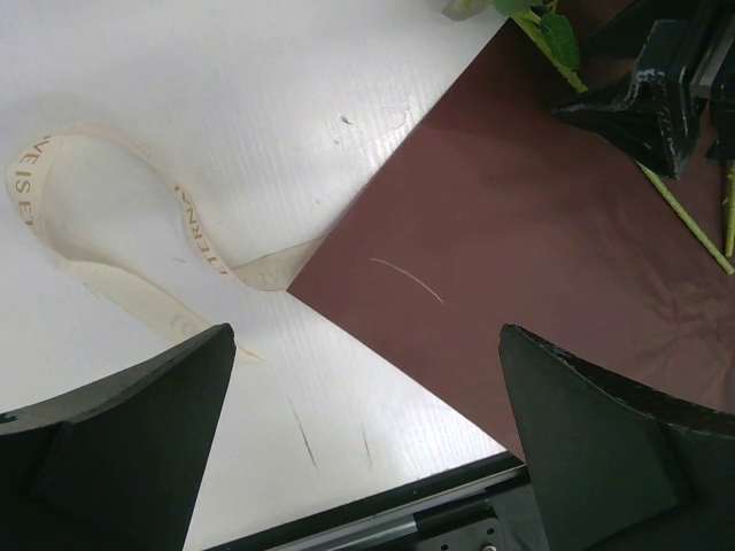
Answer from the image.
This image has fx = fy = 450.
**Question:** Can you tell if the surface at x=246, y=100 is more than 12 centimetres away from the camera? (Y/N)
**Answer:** Y

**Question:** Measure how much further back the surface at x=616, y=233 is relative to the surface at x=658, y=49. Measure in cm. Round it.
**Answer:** Just about 16 centimetres.

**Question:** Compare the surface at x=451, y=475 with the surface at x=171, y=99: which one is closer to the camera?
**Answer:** The surface at x=171, y=99 is closest.

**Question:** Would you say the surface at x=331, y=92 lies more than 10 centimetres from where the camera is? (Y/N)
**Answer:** Y

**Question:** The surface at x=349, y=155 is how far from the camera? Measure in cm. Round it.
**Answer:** 27 centimetres from the camera.

